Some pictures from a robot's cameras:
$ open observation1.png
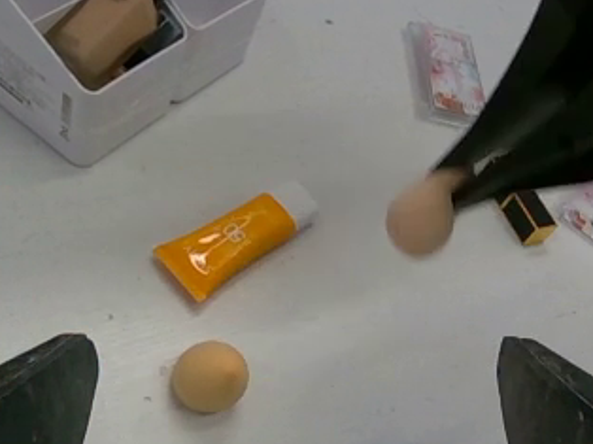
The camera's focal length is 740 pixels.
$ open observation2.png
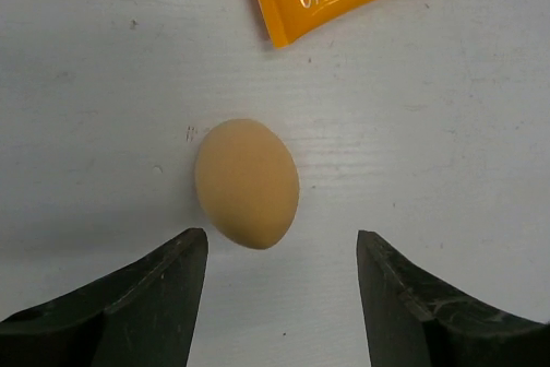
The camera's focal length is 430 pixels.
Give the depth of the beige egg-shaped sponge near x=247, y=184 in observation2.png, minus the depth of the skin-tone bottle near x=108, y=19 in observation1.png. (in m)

-0.286 m

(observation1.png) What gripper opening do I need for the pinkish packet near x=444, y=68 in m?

0.063 m

